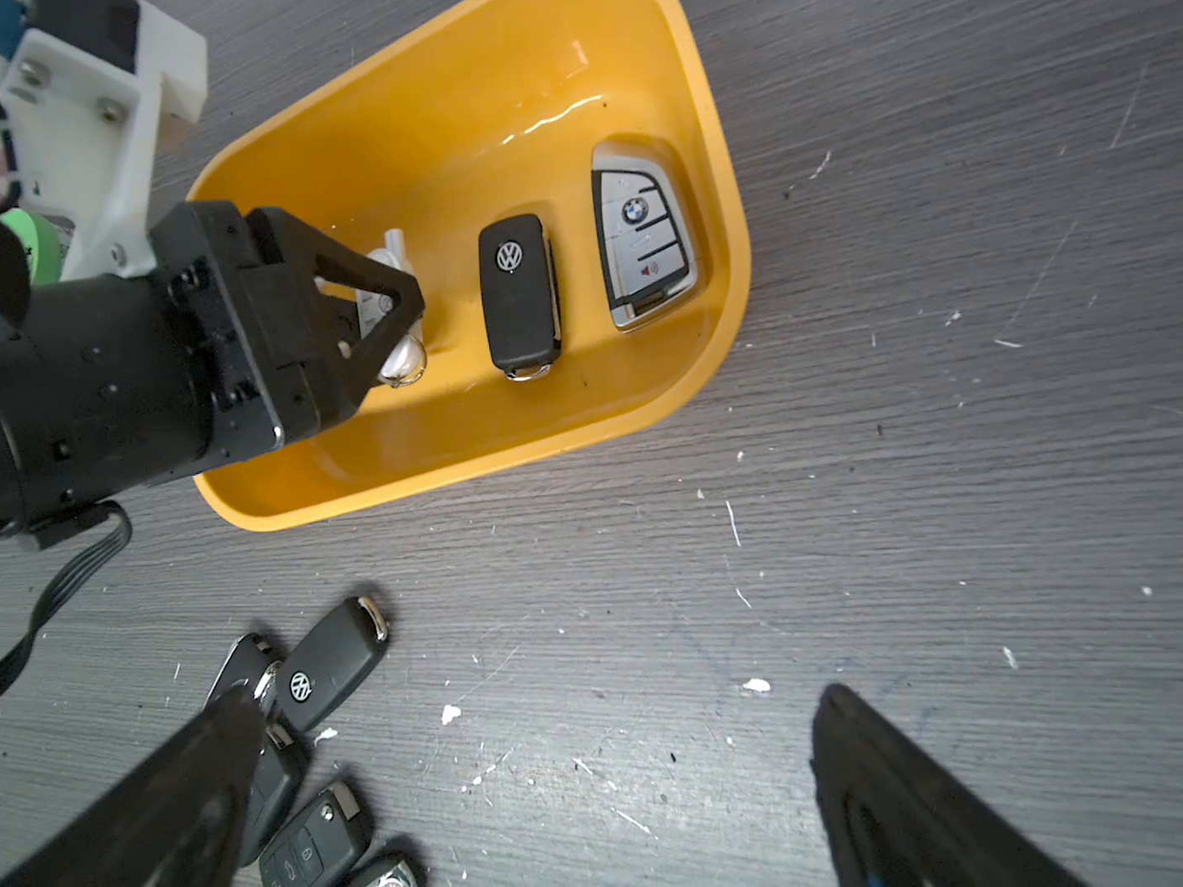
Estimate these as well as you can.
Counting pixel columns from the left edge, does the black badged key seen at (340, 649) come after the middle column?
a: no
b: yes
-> a
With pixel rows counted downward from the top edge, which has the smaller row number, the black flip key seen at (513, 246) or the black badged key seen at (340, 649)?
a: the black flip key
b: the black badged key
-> a
